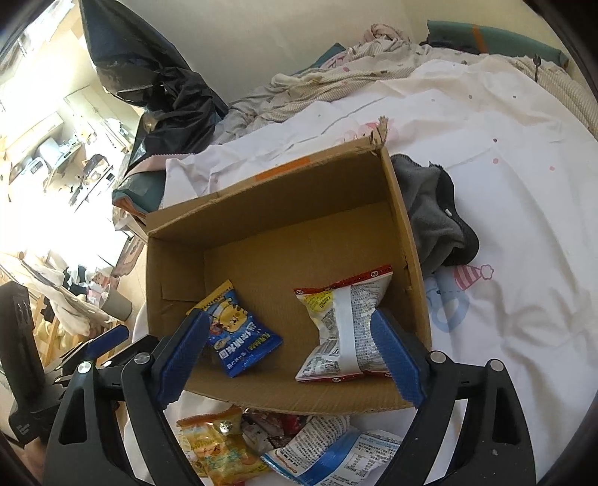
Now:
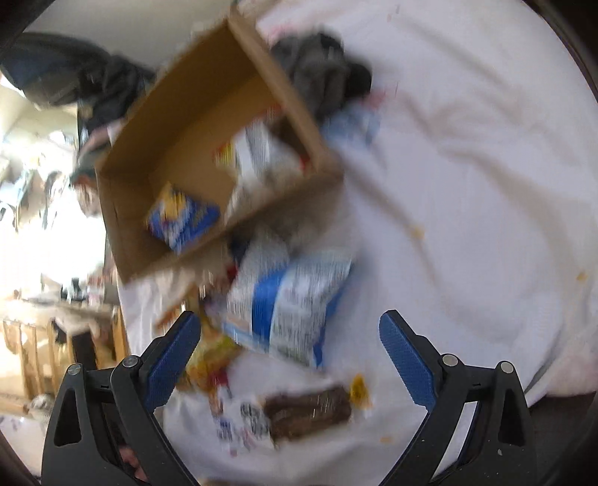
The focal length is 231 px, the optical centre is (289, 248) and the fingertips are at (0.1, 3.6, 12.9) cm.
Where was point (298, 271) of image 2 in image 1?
[361, 449]
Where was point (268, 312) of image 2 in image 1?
[325, 473]
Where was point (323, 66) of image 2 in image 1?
[442, 227]
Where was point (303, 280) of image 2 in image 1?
[364, 458]
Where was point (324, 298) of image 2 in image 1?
[375, 471]
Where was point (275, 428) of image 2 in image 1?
out of view
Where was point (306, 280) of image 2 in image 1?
[366, 459]
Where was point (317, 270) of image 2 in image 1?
[377, 451]
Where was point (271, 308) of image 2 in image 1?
[329, 472]
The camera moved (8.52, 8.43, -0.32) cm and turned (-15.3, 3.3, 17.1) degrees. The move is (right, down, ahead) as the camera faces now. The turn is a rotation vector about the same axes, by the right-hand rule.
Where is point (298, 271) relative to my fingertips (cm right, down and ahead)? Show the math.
Same point in image 1: (361, 449)
Lens distortion: too large to triangulate
Depth by eye ≈ 17.5 cm
Right of the camera = (x - centre x) * depth / focal length = (298 - 289) * 17.5 / 231 = 0.7 cm
Down from the camera = (y - centre y) * depth / focal length = (271 - 248) * 17.5 / 231 = 1.7 cm
From the fingertips = (right, down, depth) - fingertips = (0.7, 1.7, 17.5) - (0.1, 3.6, 12.9) = (0.6, -1.9, 4.6) cm
Is that point where the fingertips would close? no
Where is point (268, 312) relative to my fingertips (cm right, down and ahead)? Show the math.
Same point in image 1: (325, 473)
Lens distortion: too large to triangulate
Depth by eye ≈ 16.9 cm
Right of the camera = (x - centre x) * depth / focal length = (268 - 289) * 16.9 / 231 = -1.5 cm
Down from the camera = (y - centre y) * depth / focal length = (312 - 248) * 16.9 / 231 = 4.7 cm
From the fingertips = (right, down, depth) - fingertips = (-1.5, 4.7, 16.9) - (0.1, 3.6, 12.9) = (-1.6, 1.1, 4.0) cm
Is that point where the fingertips would close? no
